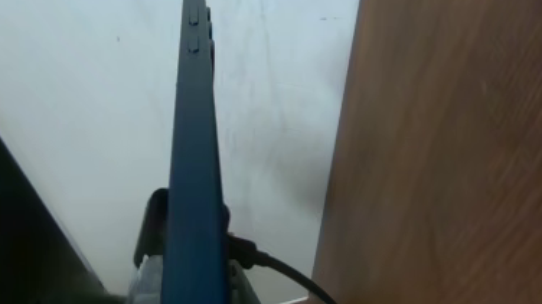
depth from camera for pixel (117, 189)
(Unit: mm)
I'd estimate 595 millimeters.
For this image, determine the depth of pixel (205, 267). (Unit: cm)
Close to 7.8 centimeters.
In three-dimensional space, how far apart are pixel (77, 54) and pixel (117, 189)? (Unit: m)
About 0.231 meters apart.
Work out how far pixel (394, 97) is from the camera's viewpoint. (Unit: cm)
It's about 45.3 centimeters away.
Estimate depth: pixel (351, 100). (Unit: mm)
559 millimeters or so.
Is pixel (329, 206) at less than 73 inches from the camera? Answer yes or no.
yes
